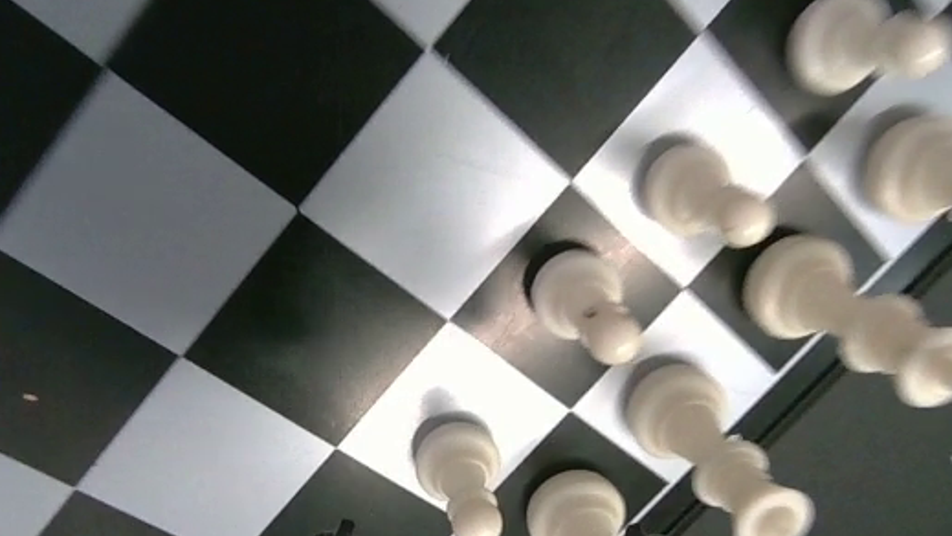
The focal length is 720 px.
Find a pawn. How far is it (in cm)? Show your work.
Location: (578, 290)
Edges: (561, 338), (619, 279)
Apparent size = sqrt((619 - 561)**2 + (338 - 279)**2) = 83 px
Actual size ~ 1.4 cm
Distance from the camera = focal length * actual size / apparent size = 720 * 1.4 / 83 = 12.1 cm
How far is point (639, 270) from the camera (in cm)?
13.0
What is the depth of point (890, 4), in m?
0.120
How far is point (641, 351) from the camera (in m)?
0.137
